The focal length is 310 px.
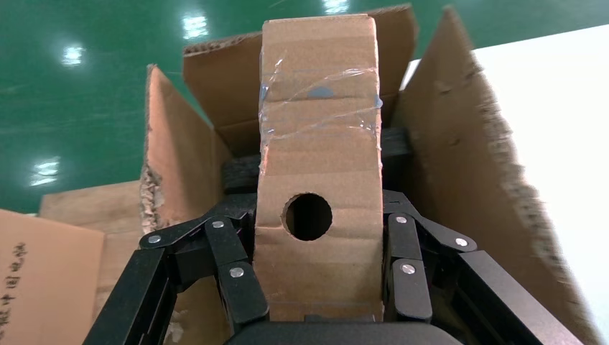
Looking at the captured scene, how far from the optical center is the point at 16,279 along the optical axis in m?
0.784

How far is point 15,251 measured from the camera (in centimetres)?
79.1
